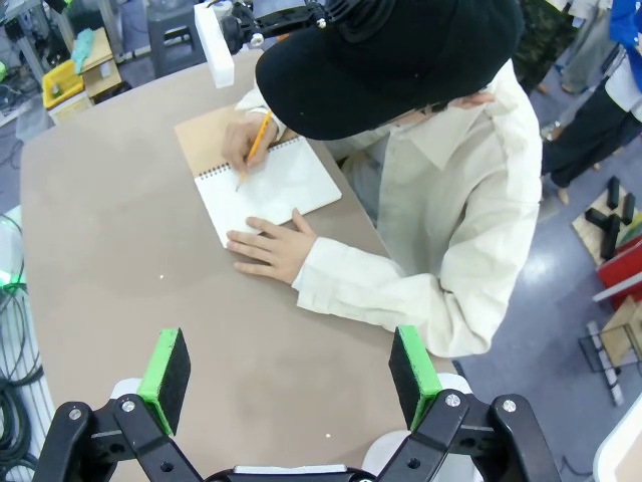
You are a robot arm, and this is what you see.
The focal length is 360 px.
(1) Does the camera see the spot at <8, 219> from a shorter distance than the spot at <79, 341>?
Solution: no
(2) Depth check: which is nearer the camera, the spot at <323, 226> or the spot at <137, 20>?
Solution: the spot at <323, 226>
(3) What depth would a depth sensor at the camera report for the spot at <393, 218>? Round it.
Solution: 0.65 m
